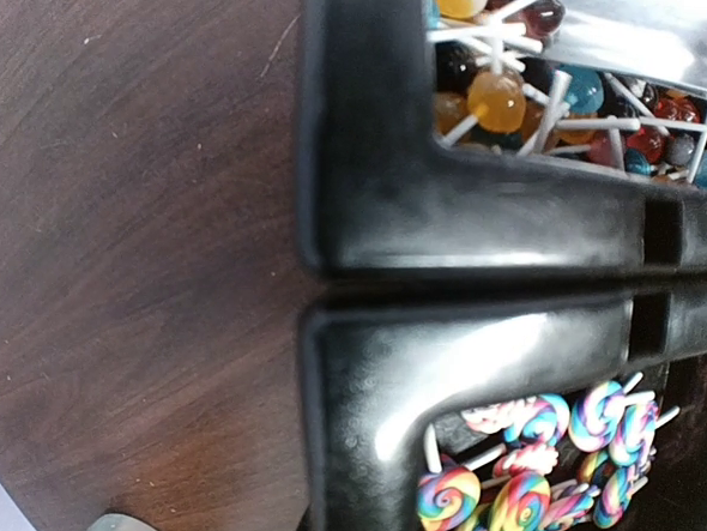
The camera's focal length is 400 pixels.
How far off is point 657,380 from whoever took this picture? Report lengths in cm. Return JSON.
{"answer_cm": 13.1}

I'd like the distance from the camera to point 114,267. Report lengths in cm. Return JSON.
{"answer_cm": 16.2}

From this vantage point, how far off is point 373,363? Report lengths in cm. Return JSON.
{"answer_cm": 3.8}

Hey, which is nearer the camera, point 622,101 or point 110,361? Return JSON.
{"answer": "point 622,101"}

